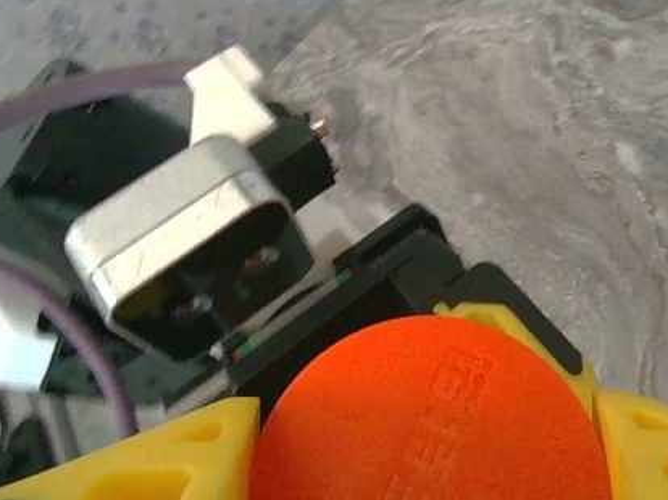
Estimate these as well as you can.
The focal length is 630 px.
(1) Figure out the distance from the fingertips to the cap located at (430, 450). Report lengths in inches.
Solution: 0.5 in.
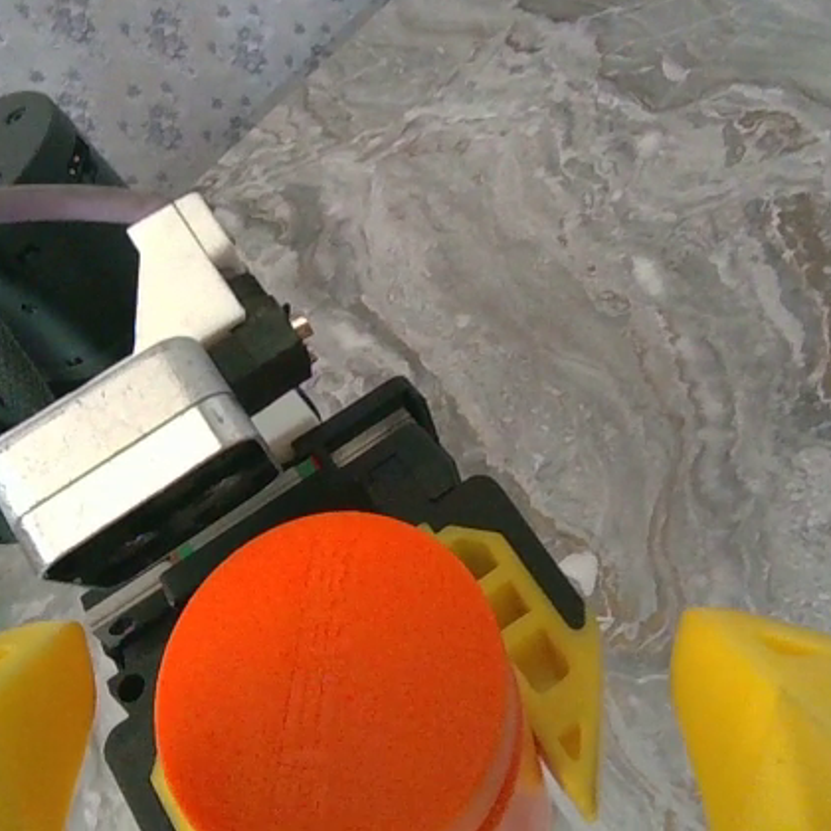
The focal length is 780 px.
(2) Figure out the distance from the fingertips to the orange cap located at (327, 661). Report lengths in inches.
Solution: 0.5 in.
